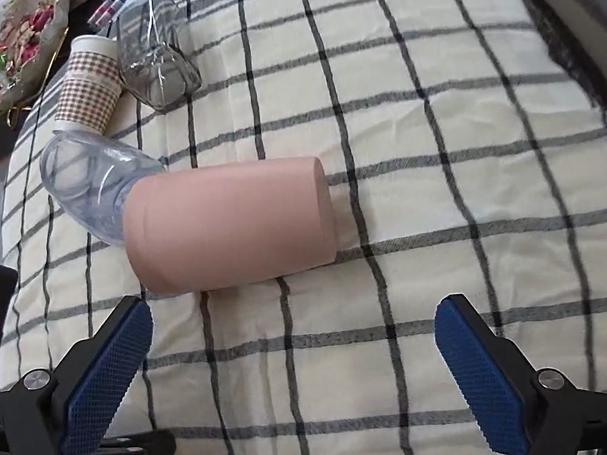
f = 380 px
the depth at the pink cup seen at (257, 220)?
18.0 cm
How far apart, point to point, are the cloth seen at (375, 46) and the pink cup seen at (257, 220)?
16.8 cm
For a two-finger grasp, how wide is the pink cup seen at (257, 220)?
6.4 cm
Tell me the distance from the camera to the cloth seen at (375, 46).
26.6 cm
